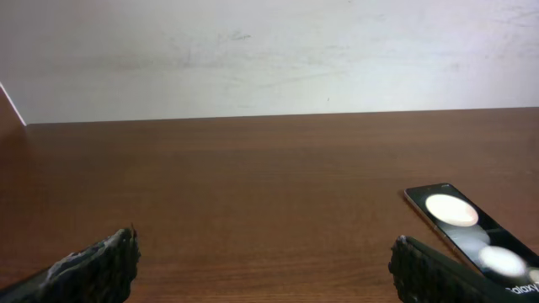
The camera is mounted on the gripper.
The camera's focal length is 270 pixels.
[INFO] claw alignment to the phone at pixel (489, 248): 231 millimetres right and 144 millimetres down.
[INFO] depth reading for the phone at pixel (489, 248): 284 millimetres.
